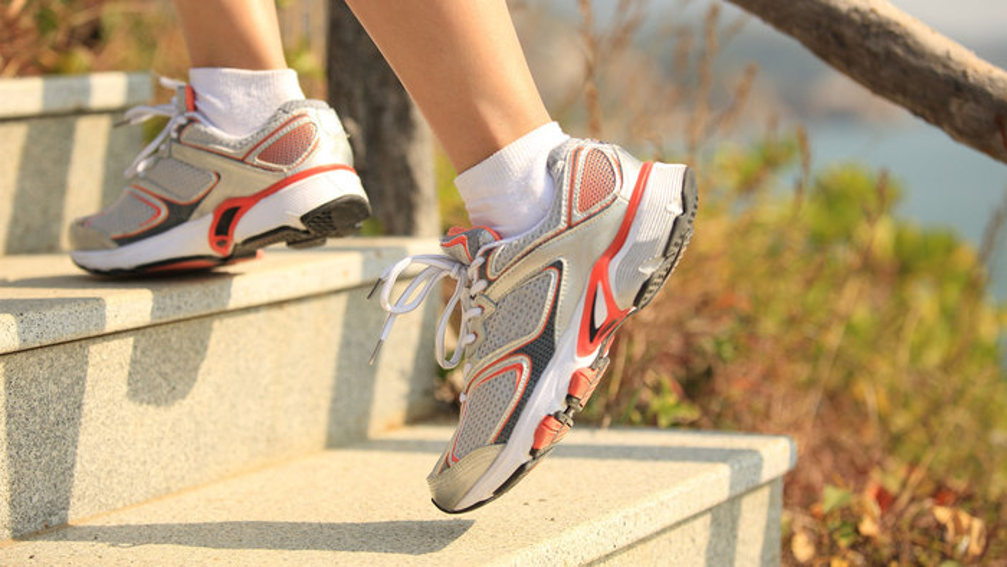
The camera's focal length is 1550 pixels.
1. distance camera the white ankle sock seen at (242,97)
The depth is 1.211 m.
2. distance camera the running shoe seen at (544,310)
The depth is 1.053 m.
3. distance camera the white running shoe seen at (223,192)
The depth is 1.202 m.
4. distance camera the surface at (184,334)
The depth is 1.222 m.
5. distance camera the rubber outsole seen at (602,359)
The depth is 1.068 m.
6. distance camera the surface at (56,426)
The depth is 1.124 m.
